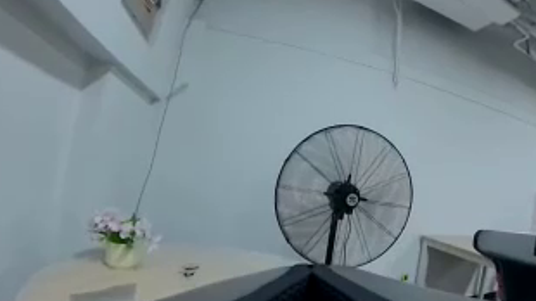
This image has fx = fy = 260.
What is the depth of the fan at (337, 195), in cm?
139.1
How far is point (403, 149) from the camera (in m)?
2.139
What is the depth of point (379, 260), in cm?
197.4
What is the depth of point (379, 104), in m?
2.133
